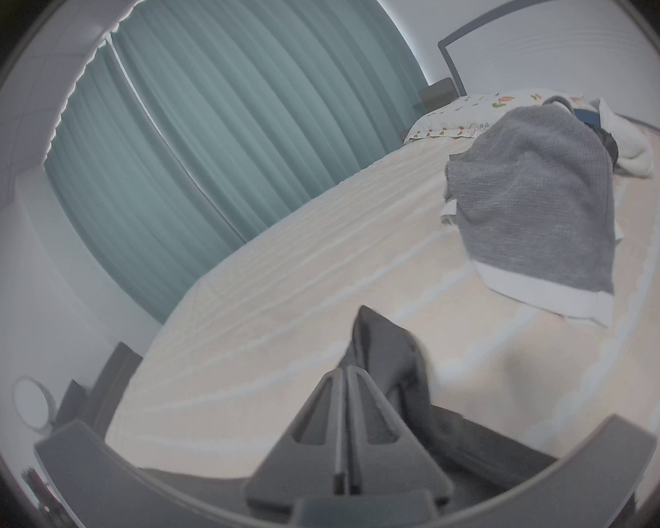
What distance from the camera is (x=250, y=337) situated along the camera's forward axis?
30.1 centimetres

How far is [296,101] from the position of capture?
99.3cm

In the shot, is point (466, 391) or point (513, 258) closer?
point (466, 391)

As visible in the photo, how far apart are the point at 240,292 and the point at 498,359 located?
0.53 m

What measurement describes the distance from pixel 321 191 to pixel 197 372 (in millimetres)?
1222

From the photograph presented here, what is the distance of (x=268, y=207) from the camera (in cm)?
129.8

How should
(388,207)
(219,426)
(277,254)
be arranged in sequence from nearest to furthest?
1. (219,426)
2. (388,207)
3. (277,254)

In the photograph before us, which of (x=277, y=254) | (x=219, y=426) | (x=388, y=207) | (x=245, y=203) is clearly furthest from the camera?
(x=245, y=203)

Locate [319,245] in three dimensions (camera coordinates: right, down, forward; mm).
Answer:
(-24, -41, 430)

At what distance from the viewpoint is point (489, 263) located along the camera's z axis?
0.15m

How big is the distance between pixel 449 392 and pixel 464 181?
7.37 inches

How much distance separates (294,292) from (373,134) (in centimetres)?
125.3

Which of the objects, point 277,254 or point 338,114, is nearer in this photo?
point 277,254

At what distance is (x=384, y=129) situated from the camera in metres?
1.12

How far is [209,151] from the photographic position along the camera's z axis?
106.5 centimetres

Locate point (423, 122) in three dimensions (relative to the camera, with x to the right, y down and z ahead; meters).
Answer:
(0.415, -0.645, 0.703)

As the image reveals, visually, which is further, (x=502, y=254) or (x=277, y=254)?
(x=277, y=254)

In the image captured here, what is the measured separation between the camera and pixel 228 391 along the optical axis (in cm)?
22.8

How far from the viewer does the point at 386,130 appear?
1117 millimetres

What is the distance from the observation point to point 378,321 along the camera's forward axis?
0.18 metres

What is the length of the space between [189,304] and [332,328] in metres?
0.88

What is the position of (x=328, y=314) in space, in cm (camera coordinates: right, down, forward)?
(-0.2, 6.5, 24.6)

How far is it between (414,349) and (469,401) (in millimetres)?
58
